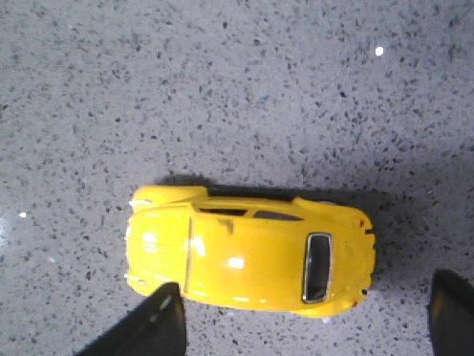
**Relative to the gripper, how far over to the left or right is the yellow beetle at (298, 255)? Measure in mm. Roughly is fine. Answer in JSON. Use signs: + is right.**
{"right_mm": -5}

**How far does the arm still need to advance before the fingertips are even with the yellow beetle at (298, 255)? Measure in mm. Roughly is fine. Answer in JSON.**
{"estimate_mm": 54}

